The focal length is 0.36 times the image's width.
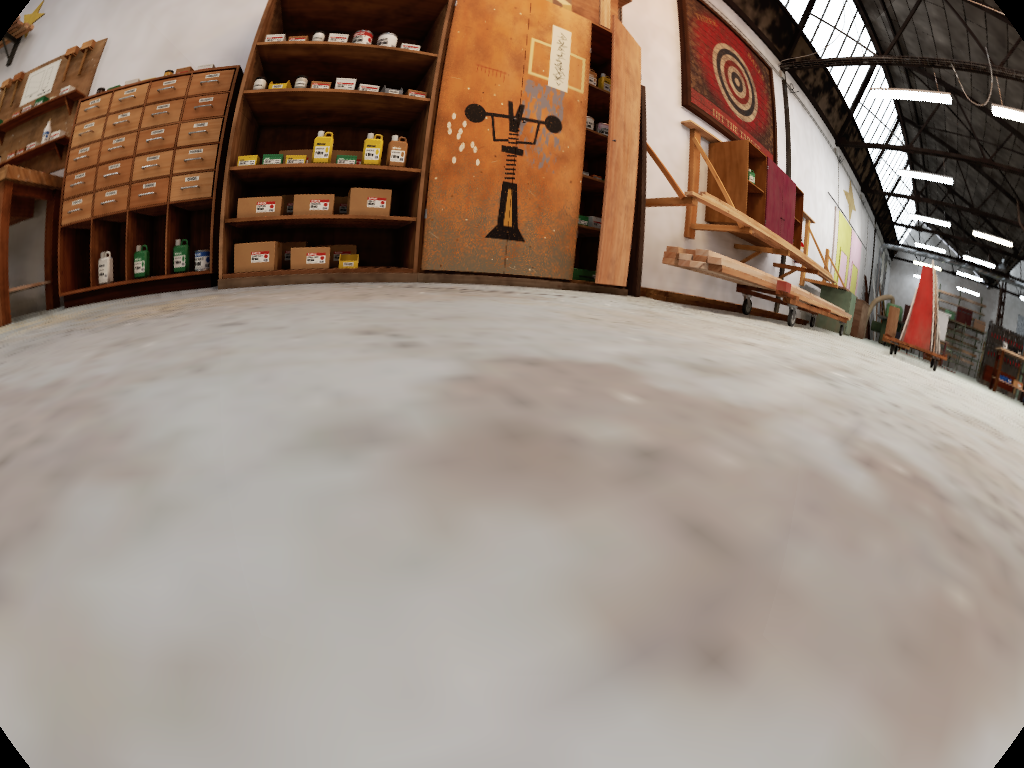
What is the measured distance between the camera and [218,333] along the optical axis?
1.627 feet

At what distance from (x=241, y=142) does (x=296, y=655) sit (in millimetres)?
2289

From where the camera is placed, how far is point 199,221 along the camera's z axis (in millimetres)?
1591

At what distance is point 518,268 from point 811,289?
7.274 meters

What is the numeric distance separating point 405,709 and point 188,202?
2379 mm

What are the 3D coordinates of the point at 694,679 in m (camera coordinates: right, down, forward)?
(0.061, 0.100, 0.086)

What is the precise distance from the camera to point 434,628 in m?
0.107

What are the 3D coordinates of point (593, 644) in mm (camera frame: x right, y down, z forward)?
(28, 90, 105)

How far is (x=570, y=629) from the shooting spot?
0.366 feet

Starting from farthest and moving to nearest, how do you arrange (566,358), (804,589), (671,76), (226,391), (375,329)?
(671,76)
(375,329)
(566,358)
(226,391)
(804,589)

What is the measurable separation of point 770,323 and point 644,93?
2043 mm

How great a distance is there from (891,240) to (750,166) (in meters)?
18.315

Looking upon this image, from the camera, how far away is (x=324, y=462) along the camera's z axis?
0.652ft

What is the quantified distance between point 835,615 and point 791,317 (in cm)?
346.9

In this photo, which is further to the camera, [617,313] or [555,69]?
[555,69]

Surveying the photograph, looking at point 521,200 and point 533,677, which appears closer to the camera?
point 533,677

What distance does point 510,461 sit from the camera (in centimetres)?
22.6

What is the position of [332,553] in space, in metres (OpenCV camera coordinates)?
(-0.076, 0.072, 0.133)

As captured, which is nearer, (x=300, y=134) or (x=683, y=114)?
(x=300, y=134)

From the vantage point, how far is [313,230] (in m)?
1.990

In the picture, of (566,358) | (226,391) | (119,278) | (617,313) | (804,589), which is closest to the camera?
(804,589)

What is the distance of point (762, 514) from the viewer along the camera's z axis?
0.582ft

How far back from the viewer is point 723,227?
10.062 feet
